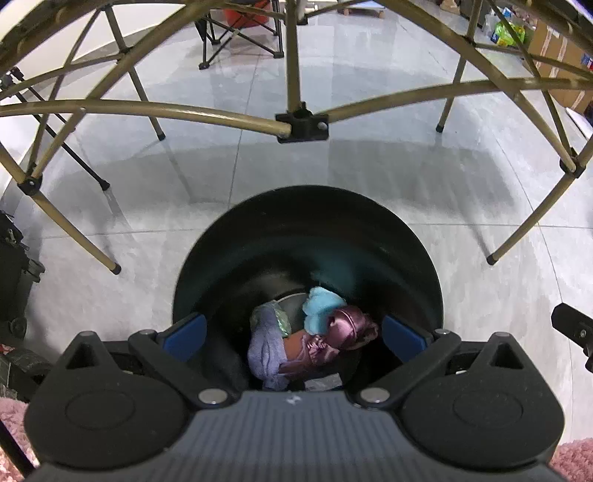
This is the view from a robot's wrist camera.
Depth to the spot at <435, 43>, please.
Approx. 1.07 meters
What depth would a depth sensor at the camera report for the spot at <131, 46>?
Approx. 0.42 meters
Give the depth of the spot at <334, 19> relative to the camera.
Approx. 1.20 meters
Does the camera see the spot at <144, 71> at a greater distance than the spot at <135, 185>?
Yes
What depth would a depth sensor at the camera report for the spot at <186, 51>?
Approx. 1.05 meters
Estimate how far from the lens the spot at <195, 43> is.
Approx. 1.10 meters
